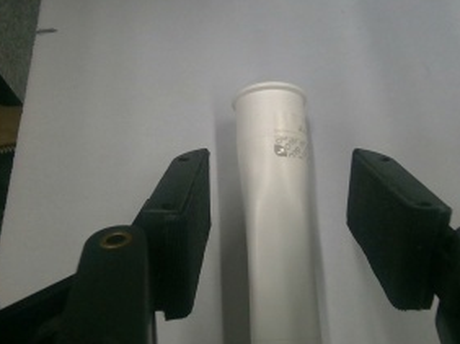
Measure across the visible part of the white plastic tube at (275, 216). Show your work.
Real size ~ 2.0 cm
Endpoints: (247, 219), (310, 214)
Apparent size = sqrt((310 - 247)**2 + (219 - 214)**2) = 63 px
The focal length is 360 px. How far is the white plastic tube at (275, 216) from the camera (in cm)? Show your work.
Depth = focal length * real size / apparent size = 360 * 2.0 / 63 = 11.4 cm
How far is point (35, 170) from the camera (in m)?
0.133
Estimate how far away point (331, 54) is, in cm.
15.4
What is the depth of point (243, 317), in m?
0.117
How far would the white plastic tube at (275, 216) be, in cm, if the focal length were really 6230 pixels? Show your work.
Depth = focal length * real size / apparent size = 6230 * 2.0 / 63 = 197.8 cm
